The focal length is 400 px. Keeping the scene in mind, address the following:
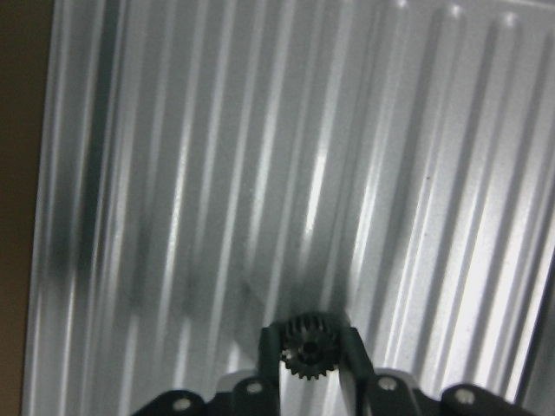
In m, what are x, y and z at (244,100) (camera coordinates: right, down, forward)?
(-0.012, -0.039, 0.146)

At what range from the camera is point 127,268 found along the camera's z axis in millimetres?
155

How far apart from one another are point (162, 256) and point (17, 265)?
2.28 inches

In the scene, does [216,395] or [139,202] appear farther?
[139,202]

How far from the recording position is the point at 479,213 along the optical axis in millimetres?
151

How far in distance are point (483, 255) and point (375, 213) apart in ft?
0.146

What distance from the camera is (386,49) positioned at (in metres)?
0.143

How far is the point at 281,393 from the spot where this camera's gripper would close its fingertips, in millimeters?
20

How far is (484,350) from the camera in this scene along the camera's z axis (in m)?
0.158

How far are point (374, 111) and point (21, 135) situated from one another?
131 millimetres

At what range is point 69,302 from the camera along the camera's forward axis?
156mm

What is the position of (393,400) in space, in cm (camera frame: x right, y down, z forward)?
(3.0, 5.1, 10.6)

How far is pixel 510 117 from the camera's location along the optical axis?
5.75 inches

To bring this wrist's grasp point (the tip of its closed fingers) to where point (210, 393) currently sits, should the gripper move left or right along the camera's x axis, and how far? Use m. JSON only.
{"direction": "left", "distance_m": 0.039}

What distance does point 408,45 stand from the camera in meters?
0.143

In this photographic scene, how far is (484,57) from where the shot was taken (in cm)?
14.3

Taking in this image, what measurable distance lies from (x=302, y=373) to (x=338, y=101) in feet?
0.325

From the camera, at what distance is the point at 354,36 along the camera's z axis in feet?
0.469

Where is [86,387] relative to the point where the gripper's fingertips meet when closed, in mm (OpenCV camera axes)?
(-89, 15, 1)

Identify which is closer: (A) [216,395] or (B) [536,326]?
(A) [216,395]

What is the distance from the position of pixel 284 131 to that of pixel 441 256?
0.250ft

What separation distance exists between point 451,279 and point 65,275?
147mm

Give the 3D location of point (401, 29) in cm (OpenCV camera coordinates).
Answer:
(4.3, -6.3, 14.2)

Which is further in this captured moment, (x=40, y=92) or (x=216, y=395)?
(x=40, y=92)
